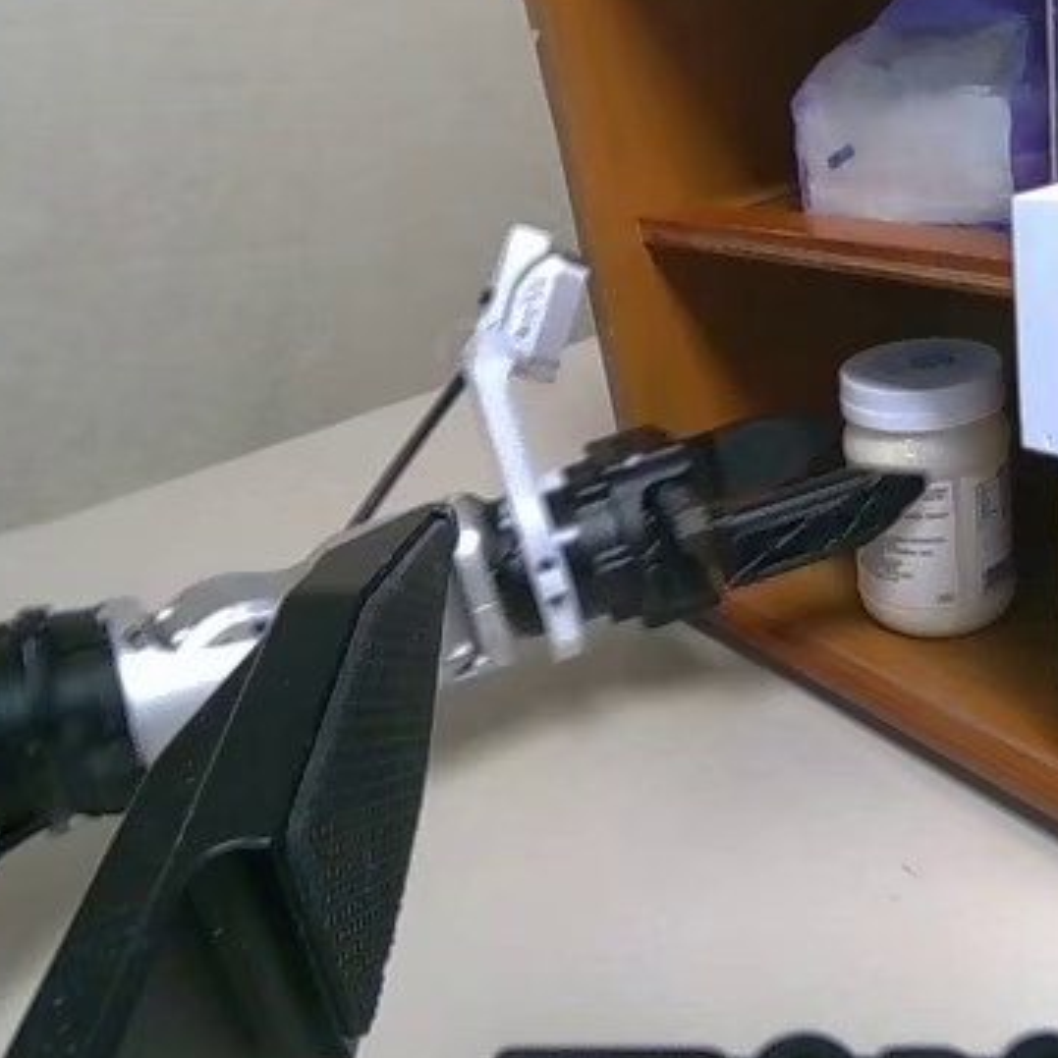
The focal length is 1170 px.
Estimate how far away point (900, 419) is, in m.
0.359
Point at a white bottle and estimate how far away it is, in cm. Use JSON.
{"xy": [920, 402], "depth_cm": 35.6}
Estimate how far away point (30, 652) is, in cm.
30.7
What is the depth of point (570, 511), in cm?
35.7
